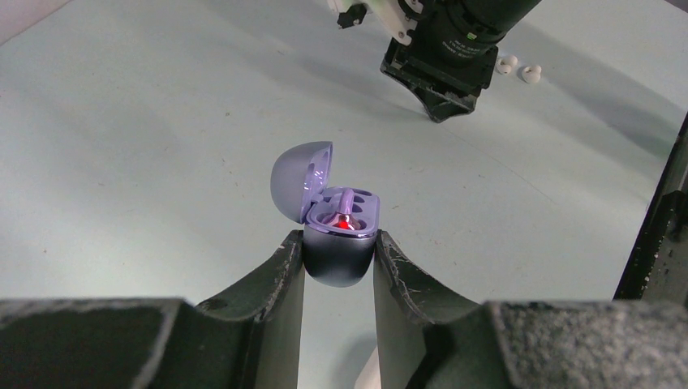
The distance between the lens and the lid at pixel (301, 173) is 128 millimeters.
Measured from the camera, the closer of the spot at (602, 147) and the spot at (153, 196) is the spot at (153, 196).
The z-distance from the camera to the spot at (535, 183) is 405 millimeters.
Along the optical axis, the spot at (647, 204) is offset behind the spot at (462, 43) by 123 millimeters.
